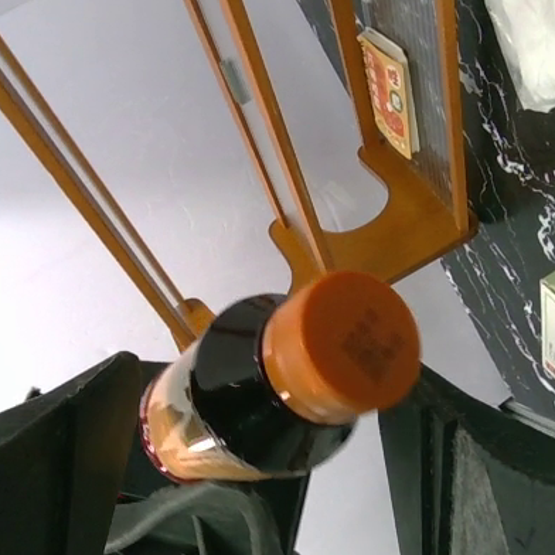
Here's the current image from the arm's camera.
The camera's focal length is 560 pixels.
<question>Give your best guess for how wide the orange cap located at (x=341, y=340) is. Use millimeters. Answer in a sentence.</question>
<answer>The orange cap located at (x=341, y=340) is roughly 31 mm across.</answer>
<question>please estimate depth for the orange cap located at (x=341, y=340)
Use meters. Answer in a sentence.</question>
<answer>The camera sees the orange cap located at (x=341, y=340) at a depth of 0.104 m.</answer>
